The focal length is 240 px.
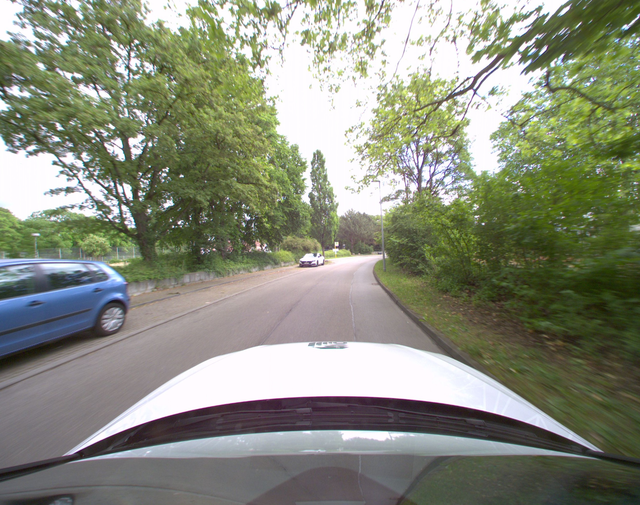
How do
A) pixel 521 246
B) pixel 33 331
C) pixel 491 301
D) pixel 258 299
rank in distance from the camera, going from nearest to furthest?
pixel 33 331 → pixel 521 246 → pixel 491 301 → pixel 258 299

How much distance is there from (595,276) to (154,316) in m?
8.07

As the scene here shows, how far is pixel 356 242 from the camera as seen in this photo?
250 feet

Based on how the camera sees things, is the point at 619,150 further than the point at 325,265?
No

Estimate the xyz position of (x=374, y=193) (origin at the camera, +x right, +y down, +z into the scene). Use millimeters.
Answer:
(2176, -2475, 10398)

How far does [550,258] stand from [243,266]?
16.0 metres

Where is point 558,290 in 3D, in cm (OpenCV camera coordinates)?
(383, 64, 393)

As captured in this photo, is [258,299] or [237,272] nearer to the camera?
[258,299]

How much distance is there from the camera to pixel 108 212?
29.9 feet

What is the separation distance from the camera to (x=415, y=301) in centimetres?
634

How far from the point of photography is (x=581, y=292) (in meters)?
3.30

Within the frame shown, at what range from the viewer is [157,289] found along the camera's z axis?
31.4ft

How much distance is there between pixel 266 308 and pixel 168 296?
13.5 ft

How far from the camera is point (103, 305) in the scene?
170 inches

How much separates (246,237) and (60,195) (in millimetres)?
15163

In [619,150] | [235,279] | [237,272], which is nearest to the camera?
[619,150]

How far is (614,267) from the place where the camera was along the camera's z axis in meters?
3.29

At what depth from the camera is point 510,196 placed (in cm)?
512

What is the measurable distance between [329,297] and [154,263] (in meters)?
7.90

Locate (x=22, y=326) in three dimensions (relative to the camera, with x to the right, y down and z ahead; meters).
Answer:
(-4.01, 0.98, 3.17)

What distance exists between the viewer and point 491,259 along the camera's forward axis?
700 cm

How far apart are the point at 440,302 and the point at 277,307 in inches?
169

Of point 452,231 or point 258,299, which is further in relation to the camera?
point 452,231
